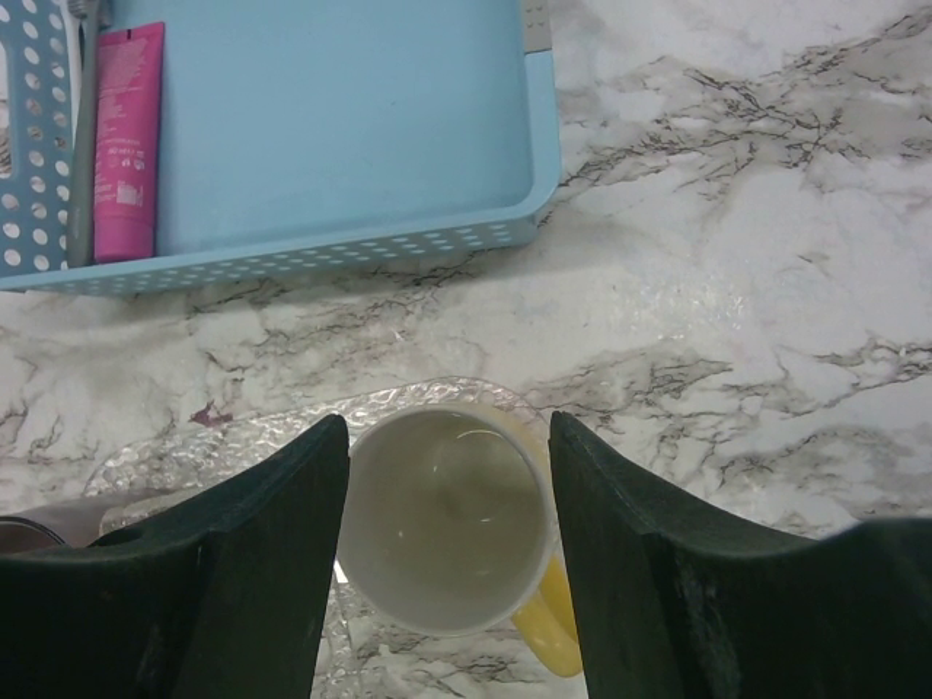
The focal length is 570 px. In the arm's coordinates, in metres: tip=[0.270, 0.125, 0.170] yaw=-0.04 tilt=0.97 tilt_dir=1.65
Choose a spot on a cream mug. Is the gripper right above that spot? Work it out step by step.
Cream mug: at (443, 539)
Where the gripper would land: (481, 421)
Offset right in the picture ~ -0.032 m
Offset up in the picture ~ -0.057 m
Picture right, in the arm's axes = (cos(yaw), sin(yaw)) = (cos(-0.04), sin(-0.04)) = (0.999, -0.040)
Picture up, in the arm's axes = (-sin(yaw), cos(yaw)) = (0.040, 0.999)
Move = offset right * picture right + offset up * picture up = -0.032 * (0.999, -0.040) + (-0.057) * (0.040, 0.999) = (-0.034, -0.056) m
Goal = tip + move = (0.270, 0.125) + (-0.034, -0.056) = (0.236, 0.069) m
Length of the move = sqrt((-0.034)**2 + (-0.056)**2) = 0.066 m
Lined up (within 0.02 m)? 0.066 >= 0.02, so no
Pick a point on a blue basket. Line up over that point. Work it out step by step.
Blue basket: at (366, 117)
Where the gripper would land: (481, 421)
Offset right in the picture ~ -0.079 m
Offset up in the picture ~ 0.167 m
Picture right, in the arm's axes = (cos(yaw), sin(yaw)) = (cos(-0.04), sin(-0.04)) = (0.999, -0.040)
Picture up, in the arm's axes = (-sin(yaw), cos(yaw)) = (0.040, 0.999)
Move = offset right * picture right + offset up * picture up = -0.079 * (0.999, -0.040) + 0.167 * (0.040, 0.999) = (-0.072, 0.170) m
Goal = tip + move = (0.270, 0.125) + (-0.072, 0.170) = (0.198, 0.295) m
Length of the move = sqrt((-0.072)**2 + 0.170**2) = 0.185 m
Lined up before moving (within 0.02 m)? 0.185 >= 0.02, so no
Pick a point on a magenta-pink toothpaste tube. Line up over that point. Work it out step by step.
Magenta-pink toothpaste tube: at (128, 139)
Where the gripper would land: (481, 421)
Offset right in the picture ~ -0.213 m
Offset up in the picture ~ 0.159 m
Picture right, in the arm's axes = (cos(yaw), sin(yaw)) = (cos(-0.04), sin(-0.04)) = (0.999, -0.040)
Picture up, in the arm's axes = (-sin(yaw), cos(yaw)) = (0.040, 0.999)
Move = offset right * picture right + offset up * picture up = -0.213 * (0.999, -0.040) + 0.159 * (0.040, 0.999) = (-0.206, 0.167) m
Goal = tip + move = (0.270, 0.125) + (-0.206, 0.167) = (0.064, 0.292) m
Length of the move = sqrt((-0.206)**2 + 0.167**2) = 0.265 m
Lined up before moving (within 0.02 m)? 0.265 >= 0.02, so no
